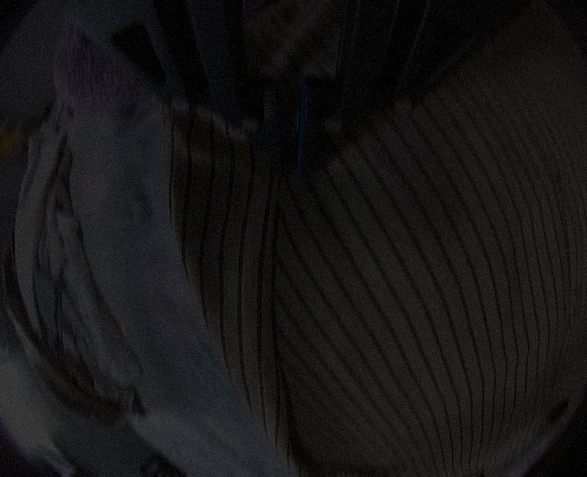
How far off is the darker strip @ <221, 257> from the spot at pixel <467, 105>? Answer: Close to 168 mm.
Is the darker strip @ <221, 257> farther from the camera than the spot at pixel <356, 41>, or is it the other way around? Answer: the darker strip @ <221, 257>
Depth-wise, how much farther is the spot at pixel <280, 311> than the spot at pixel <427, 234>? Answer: 28 mm behind.
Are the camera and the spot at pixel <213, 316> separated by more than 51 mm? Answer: yes
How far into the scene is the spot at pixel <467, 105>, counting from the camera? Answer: The camera is 87 mm from the spot at pixel <467, 105>.
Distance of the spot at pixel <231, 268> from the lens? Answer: It's 119 mm away.
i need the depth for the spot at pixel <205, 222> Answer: I'd estimate 116 mm.
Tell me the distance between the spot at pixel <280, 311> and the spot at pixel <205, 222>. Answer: Around 69 mm.
